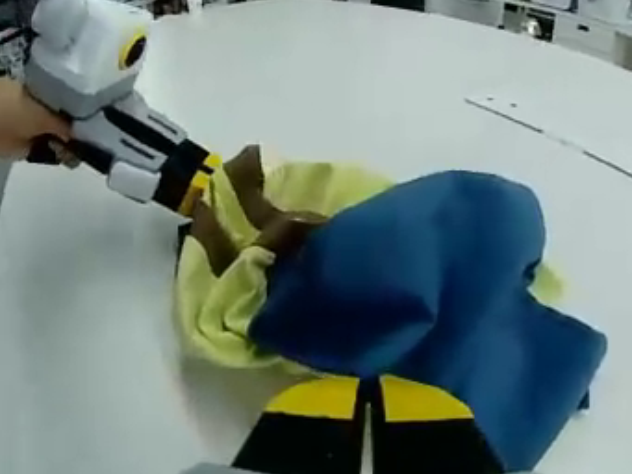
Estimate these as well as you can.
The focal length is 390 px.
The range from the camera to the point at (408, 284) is 0.14m.
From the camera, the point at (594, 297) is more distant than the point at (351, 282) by 0.06m.
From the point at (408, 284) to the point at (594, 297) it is 0.16m.
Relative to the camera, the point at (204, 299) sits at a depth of 0.17m.
